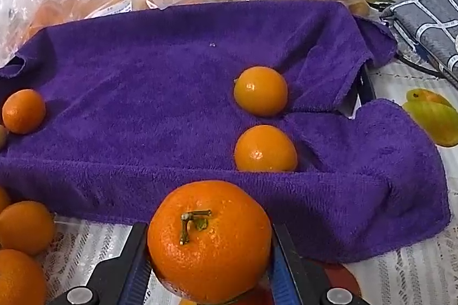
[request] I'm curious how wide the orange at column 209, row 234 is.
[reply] 3.9 cm
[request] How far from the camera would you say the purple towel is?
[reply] 23.9 cm
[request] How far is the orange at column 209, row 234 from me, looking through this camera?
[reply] 9.6 cm
